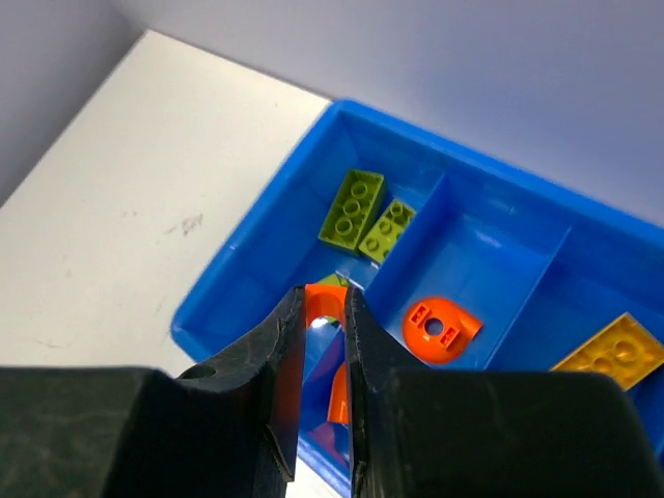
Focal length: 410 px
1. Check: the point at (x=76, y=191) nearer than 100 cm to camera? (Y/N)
Y
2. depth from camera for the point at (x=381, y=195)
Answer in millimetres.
322
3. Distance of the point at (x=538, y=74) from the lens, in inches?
9.0
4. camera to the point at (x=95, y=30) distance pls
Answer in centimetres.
51.3
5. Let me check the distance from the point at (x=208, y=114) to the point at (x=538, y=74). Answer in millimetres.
331
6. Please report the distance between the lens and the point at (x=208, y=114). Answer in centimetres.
43.5
